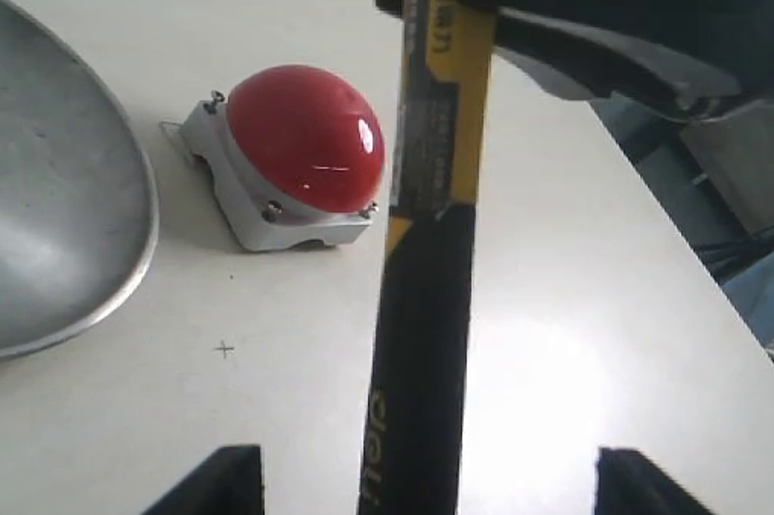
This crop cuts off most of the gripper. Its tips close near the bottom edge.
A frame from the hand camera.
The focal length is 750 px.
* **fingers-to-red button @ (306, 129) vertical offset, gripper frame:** up: 2.1 cm
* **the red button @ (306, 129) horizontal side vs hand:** left
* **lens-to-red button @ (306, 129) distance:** 36.9 cm
